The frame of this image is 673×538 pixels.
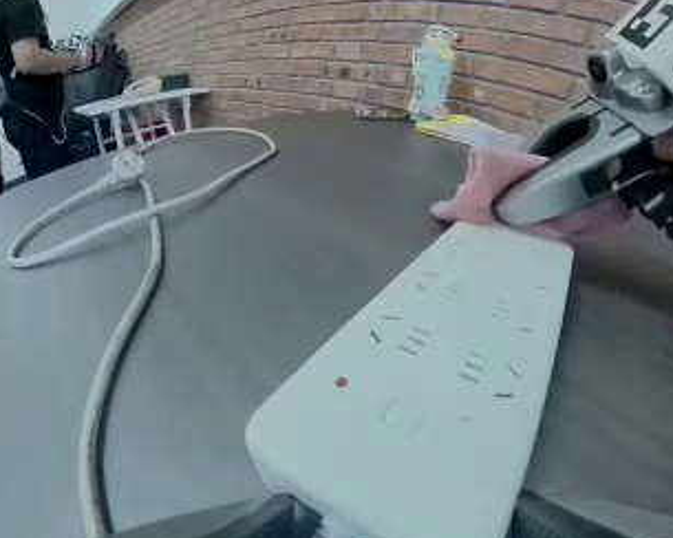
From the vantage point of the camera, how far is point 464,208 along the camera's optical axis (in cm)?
22.1

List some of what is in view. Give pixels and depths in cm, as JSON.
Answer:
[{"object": "white power strip", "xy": [438, 356], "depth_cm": 11.9}]

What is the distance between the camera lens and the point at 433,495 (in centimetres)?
7.5

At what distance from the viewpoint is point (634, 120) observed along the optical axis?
5.80 inches

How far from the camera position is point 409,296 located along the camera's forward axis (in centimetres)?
15.1

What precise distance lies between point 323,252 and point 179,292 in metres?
0.099

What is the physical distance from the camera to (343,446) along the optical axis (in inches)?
3.54

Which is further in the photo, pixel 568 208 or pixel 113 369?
pixel 568 208

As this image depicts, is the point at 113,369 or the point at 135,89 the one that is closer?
the point at 113,369

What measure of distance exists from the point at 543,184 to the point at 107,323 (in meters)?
0.276

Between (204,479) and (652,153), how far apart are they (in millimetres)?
284

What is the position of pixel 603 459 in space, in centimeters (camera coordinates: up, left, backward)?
(-7.9, -11.3, -9.8)

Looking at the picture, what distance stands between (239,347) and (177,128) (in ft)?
6.808

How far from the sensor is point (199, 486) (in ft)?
0.347

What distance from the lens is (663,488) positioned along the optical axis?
0.080 m

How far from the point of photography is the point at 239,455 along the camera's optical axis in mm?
116

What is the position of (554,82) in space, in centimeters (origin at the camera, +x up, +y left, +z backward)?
(43.5, -45.0, -60.9)

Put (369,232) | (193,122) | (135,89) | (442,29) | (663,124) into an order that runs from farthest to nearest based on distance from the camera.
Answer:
(193,122), (135,89), (442,29), (369,232), (663,124)
